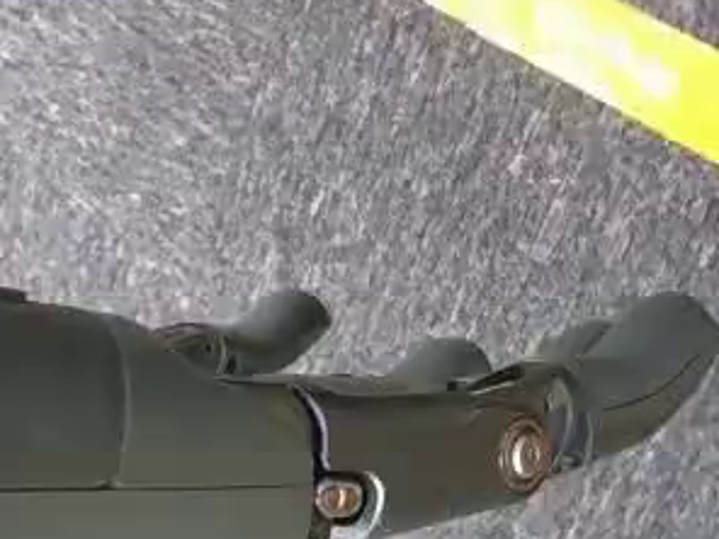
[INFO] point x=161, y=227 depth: 90.6 centimeters.
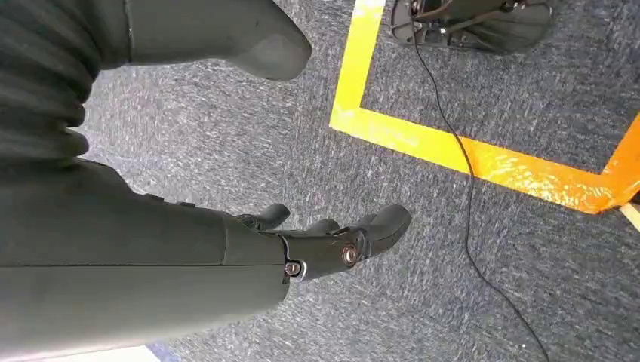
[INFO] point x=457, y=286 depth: 63.4 centimeters.
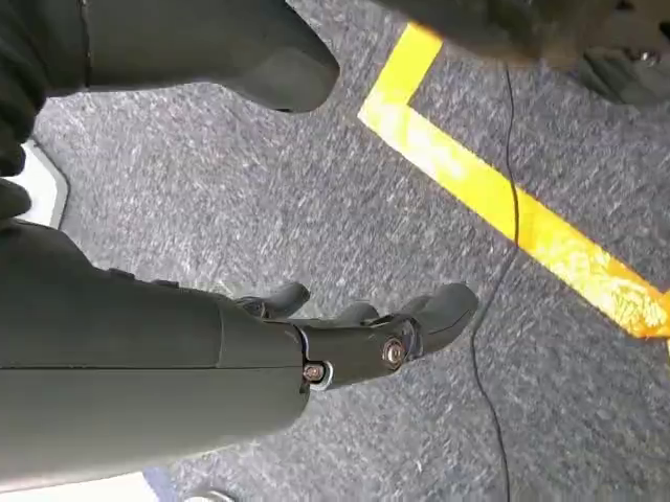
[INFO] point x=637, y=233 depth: 51.7 centimeters.
